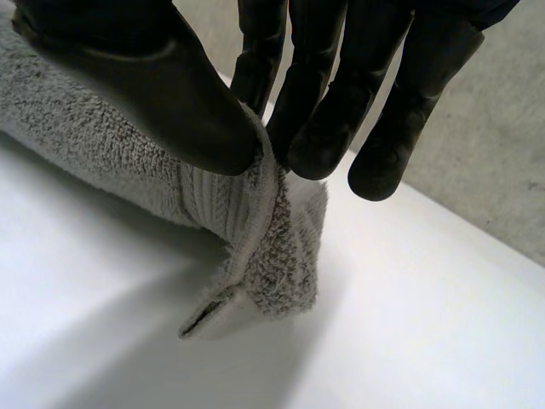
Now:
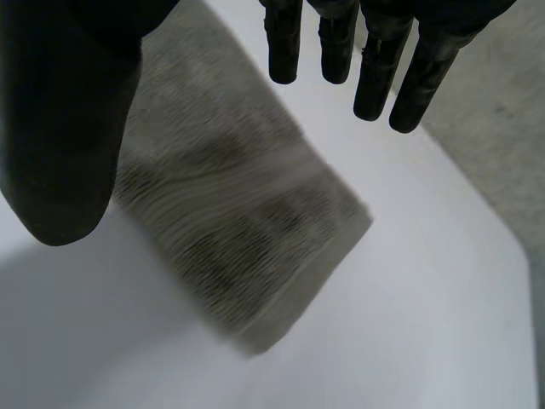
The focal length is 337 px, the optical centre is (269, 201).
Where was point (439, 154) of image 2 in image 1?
[491, 240]
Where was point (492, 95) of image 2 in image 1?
[519, 175]
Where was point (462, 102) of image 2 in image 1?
[492, 187]
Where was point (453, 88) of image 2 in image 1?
[478, 177]
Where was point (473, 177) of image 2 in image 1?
[534, 255]
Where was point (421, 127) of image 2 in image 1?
[461, 219]
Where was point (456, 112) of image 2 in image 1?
[490, 197]
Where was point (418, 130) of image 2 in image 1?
[461, 223]
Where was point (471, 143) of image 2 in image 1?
[517, 223]
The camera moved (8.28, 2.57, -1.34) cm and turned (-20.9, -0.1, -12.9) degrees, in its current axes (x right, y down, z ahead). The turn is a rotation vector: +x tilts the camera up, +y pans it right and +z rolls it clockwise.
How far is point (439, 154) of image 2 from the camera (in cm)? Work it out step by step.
Match in image 1: (491, 240)
Lens distortion: small
With the camera's turn undone = (491, 240) rotated by (20.9, 0.1, 12.9) degrees = (491, 166)
Shift in x = 491 - 439 = 52 px
Pixels from centre = 491 - 269 = 222 px
Depth = (focal length * move right - pixels from centre * move ahead) / shift = (337 * 8.28 - 222 * (-1.34)) / 52 = (2790.36 - (-297.48)) / 52 = 3087.84 / 52 = 59.4 cm
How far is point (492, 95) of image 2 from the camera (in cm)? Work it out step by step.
Match in image 1: (519, 175)
Lens distortion: small
With the camera's turn undone = (519, 175) rotated by (20.9, 0.1, 12.9) degrees = (551, 107)
Shift in x = 551 - 492 = 59 px
Pixels from centre = 551 - 269 = 282 px
Depth = (focal length * move right - pixels from centre * move ahead) / shift = (337 * 8.28 - 282 * (-1.34)) / 59 = (2790.36 - (-377.88)) / 59 = 3168.24 / 59 = 53.7 cm
